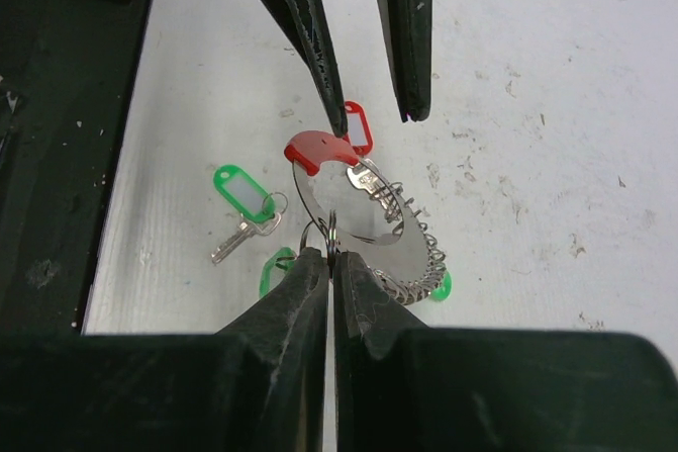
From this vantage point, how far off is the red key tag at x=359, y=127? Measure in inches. The camera is 13.5 in from the red key tag at x=359, y=127.
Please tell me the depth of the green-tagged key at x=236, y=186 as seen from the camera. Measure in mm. Around 297 mm.
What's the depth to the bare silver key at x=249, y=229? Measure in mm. I'd say 289 mm.
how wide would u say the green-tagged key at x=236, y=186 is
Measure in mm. The green-tagged key at x=236, y=186: about 22 mm.
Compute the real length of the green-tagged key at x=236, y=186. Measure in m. About 0.049 m.
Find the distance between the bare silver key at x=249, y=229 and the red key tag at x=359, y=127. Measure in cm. Around 12.0 cm, point to point.
